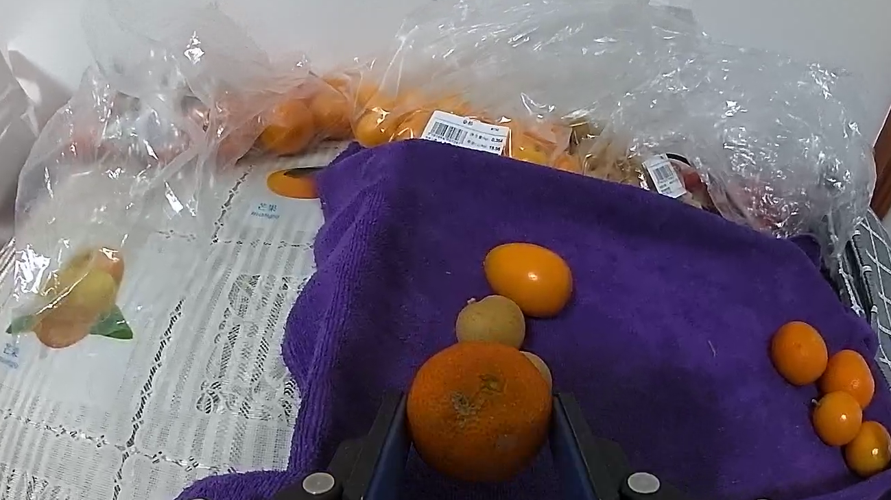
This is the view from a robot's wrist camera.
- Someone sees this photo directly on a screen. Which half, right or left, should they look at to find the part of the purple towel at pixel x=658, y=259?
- right
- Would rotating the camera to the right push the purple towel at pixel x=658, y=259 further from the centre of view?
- no
